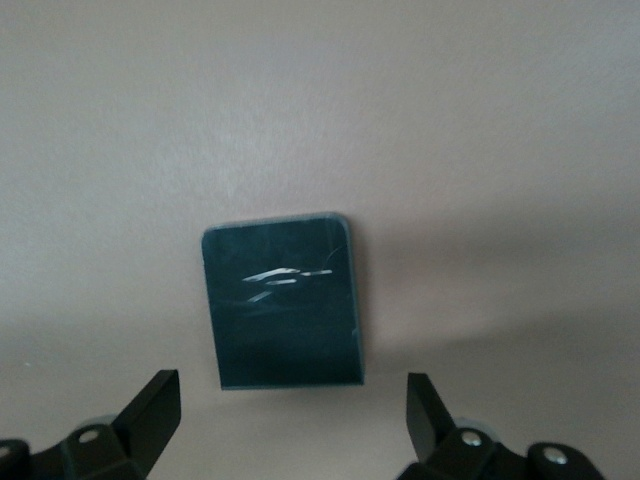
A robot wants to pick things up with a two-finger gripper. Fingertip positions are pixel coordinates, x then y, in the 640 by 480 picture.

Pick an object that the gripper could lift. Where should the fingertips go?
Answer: [[203, 308], [372, 295]]

